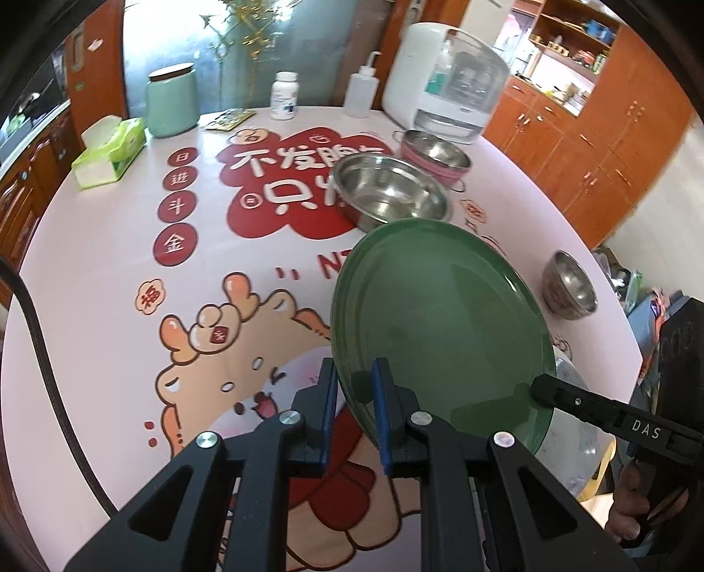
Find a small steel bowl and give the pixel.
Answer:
(570, 286)

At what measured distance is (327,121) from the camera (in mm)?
480

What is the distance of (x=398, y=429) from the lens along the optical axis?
0.074m

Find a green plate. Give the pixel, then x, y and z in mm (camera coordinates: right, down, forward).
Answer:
[440, 326], at (57, 17, 163)

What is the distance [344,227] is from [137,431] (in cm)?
30.2

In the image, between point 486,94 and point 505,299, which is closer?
point 505,299

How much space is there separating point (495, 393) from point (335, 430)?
0.122m

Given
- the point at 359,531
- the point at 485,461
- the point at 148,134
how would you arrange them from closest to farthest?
1. the point at 485,461
2. the point at 359,531
3. the point at 148,134

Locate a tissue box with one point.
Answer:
(110, 152)

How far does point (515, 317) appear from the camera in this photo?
0.587 ft

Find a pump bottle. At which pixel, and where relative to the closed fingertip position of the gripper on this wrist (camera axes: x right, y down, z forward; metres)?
(363, 88), offset (0.029, -0.494, 0.330)

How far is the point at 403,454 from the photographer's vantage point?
6.7 centimetres

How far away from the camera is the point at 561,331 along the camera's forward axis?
31.5 cm

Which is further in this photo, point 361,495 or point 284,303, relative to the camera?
point 284,303

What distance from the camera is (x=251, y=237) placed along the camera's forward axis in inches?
10.81

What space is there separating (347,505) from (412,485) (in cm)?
5.6

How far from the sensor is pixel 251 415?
0.610 ft

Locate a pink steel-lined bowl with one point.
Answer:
(434,156)

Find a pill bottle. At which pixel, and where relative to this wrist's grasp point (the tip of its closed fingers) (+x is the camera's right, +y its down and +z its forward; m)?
(284, 97), offset (-0.127, -0.422, 0.274)

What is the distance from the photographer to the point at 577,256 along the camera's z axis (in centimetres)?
45.5

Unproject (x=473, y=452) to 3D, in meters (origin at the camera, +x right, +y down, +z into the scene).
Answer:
(0.037, 0.046, 0.066)

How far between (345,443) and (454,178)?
379 mm

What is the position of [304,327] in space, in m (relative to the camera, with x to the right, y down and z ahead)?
(-0.041, 0.025, 0.235)
